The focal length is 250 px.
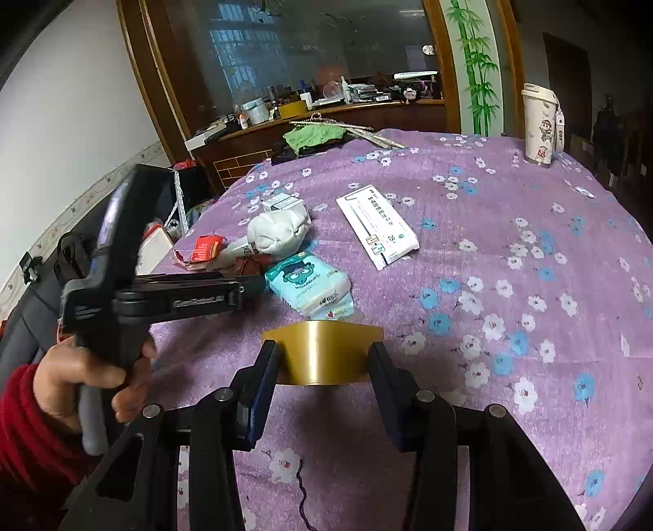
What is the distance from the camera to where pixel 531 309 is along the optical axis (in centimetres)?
16.4

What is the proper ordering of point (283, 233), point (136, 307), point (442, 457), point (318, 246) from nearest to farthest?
point (442, 457) → point (136, 307) → point (283, 233) → point (318, 246)

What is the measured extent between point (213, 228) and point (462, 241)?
385 mm

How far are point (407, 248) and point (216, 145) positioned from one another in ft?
3.80

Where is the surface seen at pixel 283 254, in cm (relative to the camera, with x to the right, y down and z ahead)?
(-4.1, -2.9, 26.1)

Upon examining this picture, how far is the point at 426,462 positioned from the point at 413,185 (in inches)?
15.17

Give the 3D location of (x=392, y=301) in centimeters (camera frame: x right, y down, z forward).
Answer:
(6.1, 1.7, 21.1)

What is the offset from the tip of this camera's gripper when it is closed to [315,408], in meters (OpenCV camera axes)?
(-0.005, 0.053, 0.033)

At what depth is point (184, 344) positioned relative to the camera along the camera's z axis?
9.14 inches

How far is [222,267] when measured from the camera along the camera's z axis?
0.30 m

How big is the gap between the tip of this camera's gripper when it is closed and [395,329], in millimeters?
85

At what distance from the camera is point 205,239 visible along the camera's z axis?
0.32m

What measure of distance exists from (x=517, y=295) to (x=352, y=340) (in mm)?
179

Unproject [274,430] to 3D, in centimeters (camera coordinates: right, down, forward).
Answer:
(-3.4, 10.6, 15.4)

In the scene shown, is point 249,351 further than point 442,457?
Yes

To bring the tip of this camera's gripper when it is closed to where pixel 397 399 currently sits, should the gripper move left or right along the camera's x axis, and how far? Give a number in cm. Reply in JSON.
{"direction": "right", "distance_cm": 2.4}

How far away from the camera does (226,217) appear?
1.389 feet

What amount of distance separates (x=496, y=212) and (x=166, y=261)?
0.51m

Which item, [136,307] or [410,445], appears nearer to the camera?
[410,445]

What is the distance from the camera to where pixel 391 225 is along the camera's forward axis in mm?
249

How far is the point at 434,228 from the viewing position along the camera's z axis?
273 millimetres

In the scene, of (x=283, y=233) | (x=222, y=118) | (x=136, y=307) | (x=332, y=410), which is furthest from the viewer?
(x=222, y=118)

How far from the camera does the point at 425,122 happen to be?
0.66m

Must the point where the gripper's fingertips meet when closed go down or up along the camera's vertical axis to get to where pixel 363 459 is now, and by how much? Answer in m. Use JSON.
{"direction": "down", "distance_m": 0.076}

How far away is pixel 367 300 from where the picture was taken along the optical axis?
22.0 cm

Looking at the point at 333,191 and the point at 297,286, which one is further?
the point at 333,191

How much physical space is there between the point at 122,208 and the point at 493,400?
26.6 centimetres
